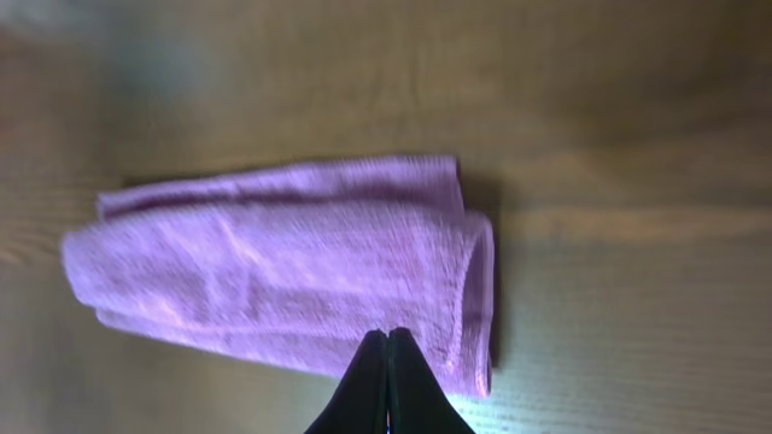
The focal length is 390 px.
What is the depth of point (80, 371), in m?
0.347
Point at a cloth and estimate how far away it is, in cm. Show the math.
Pixel: (250, 265)
Edges: (278, 168), (278, 365)
Span in pixels = 365 − 168 = 197 px
Real span ≈ 12.3 cm
Distance from the camera = focal length × real span / span in pixels = 390 × 12.3 / 197 = 24.4 cm
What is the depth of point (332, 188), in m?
0.233
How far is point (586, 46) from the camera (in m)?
0.177
